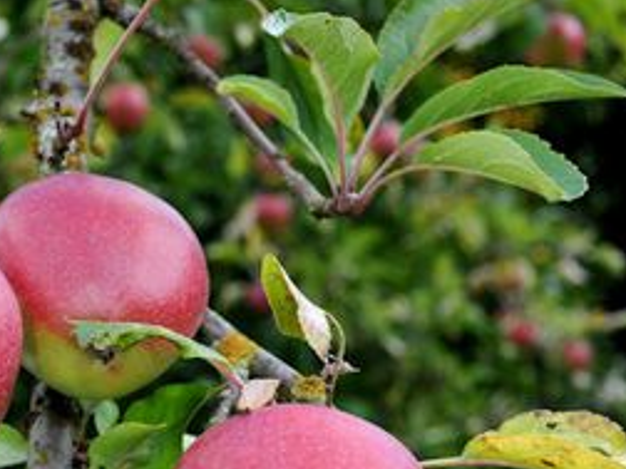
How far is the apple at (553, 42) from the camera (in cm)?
281.9
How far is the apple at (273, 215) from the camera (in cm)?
341.0
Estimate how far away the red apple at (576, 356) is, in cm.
418.8
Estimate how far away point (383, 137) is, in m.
2.71
